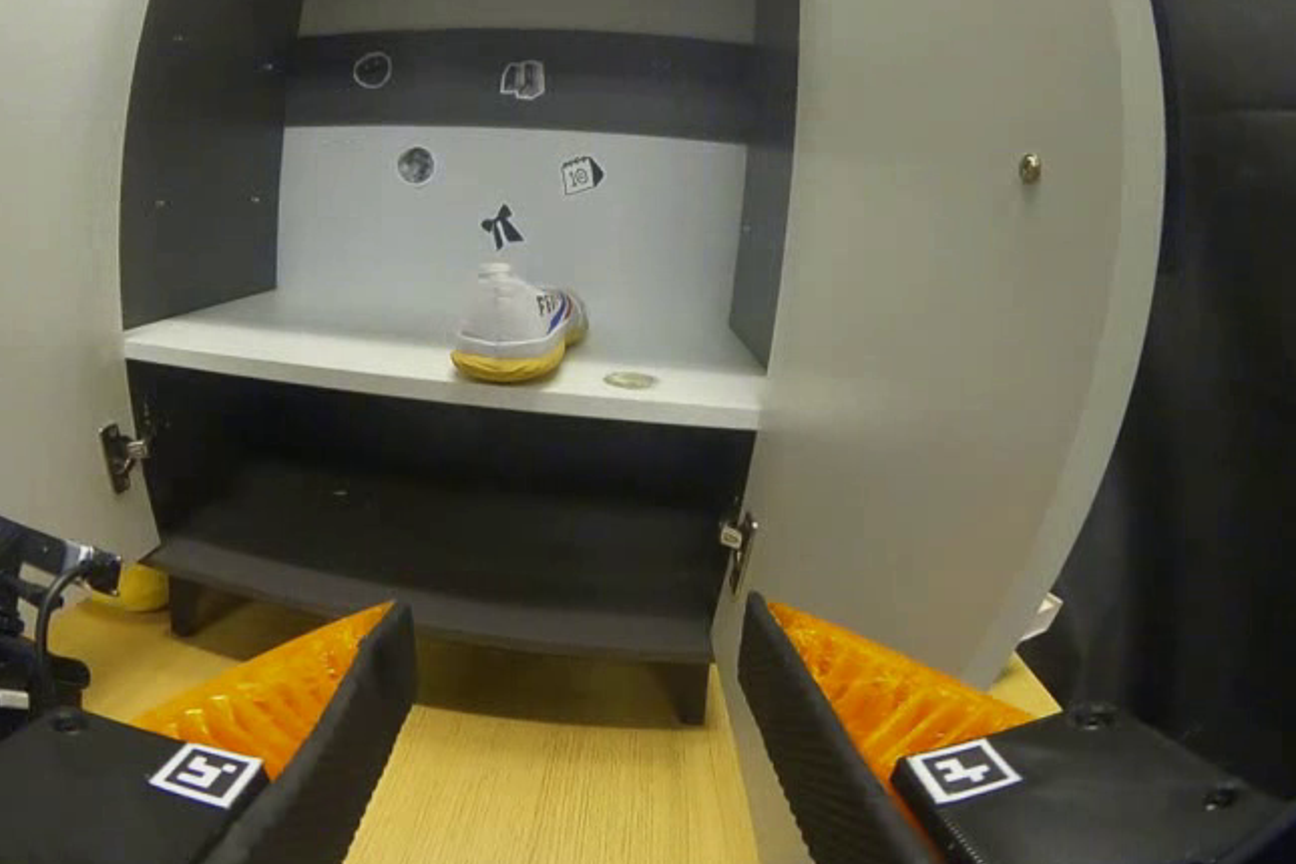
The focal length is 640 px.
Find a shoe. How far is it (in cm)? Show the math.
Position in the image: (525, 322)
Edges: (466, 312), (567, 347)
Size in the image = √((567 − 466)² + (347 − 312)²) = 107 px
True size ≈ 6.8 cm
Depth = focal length × true size ÷ size in the image = 640 × 6.8 ÷ 107 = 40.7 cm
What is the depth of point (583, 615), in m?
0.422
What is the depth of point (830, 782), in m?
0.075
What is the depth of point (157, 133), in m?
0.399
